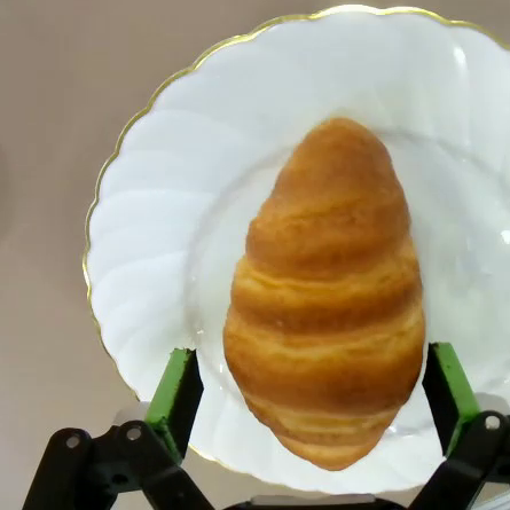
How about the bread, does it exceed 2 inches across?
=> Yes
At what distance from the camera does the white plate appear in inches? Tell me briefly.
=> It's 4.8 inches away.
